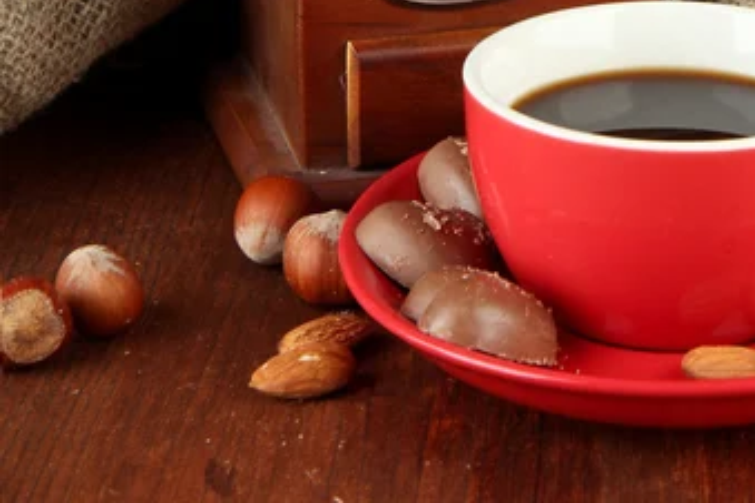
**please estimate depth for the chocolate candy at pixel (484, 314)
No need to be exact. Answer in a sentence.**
The chocolate candy at pixel (484, 314) appears at a camera distance of 0.68m.

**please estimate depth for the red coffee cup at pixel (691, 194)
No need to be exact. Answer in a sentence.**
The red coffee cup at pixel (691, 194) appears at a camera distance of 0.67m.

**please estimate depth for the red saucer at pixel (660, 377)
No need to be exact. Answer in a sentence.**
The red saucer at pixel (660, 377) appears at a camera distance of 0.69m.

